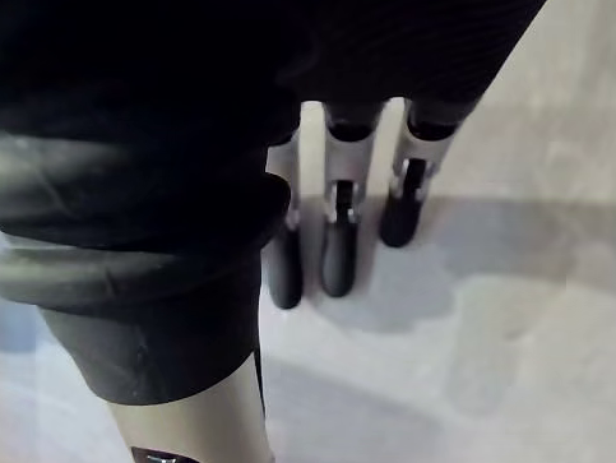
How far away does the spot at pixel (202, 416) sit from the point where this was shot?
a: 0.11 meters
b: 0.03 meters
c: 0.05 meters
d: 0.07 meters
d
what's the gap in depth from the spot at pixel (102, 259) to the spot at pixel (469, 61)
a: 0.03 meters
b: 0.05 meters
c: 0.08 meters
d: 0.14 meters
a
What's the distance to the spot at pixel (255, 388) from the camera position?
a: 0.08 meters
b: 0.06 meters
a
